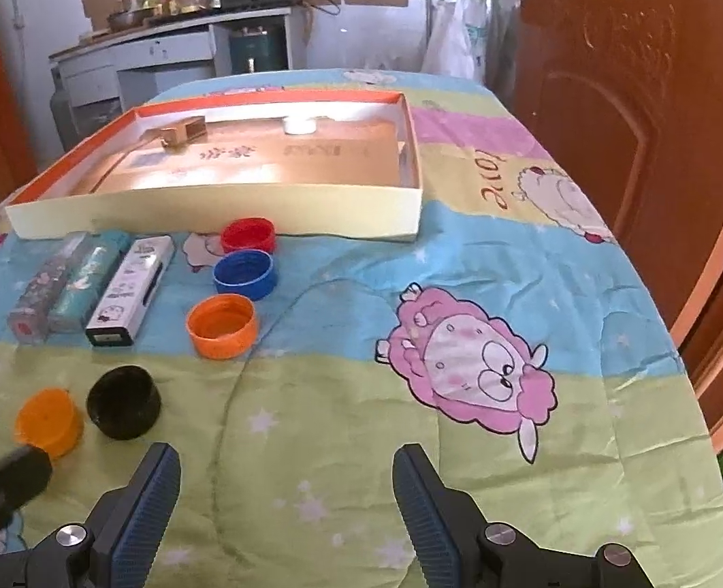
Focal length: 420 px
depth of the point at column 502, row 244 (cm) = 25
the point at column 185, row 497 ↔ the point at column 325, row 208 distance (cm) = 16
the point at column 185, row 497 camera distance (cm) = 12
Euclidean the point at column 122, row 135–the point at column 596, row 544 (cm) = 50
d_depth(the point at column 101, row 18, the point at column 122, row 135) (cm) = 133
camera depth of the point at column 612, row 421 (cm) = 15
